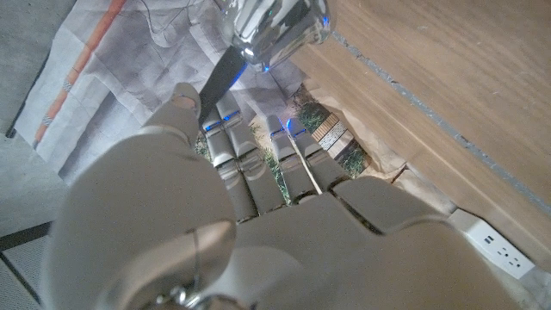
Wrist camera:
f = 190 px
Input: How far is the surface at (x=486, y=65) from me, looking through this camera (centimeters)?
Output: around 15.5 cm
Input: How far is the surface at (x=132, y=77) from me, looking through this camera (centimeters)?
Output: around 63.3 cm
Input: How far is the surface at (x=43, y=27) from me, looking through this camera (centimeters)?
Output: around 65.8 cm
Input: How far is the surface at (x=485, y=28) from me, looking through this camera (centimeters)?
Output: around 13.6 cm
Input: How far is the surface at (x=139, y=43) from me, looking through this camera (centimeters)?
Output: around 62.7 cm
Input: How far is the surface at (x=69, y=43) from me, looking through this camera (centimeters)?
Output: around 67.1 cm
